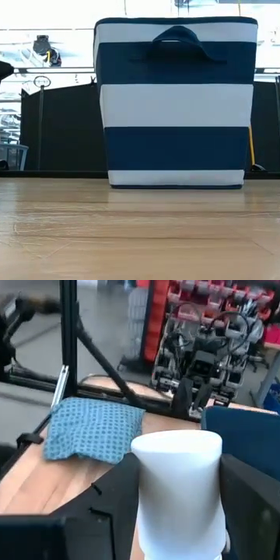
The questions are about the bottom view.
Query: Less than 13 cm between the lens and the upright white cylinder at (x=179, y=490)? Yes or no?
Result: Yes
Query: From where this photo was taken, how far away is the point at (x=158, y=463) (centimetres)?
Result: ~9.5 cm
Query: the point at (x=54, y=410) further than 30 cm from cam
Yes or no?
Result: Yes
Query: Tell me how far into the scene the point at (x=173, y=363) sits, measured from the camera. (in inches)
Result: ~22.5 in
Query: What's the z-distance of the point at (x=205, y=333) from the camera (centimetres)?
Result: ~54.9 cm
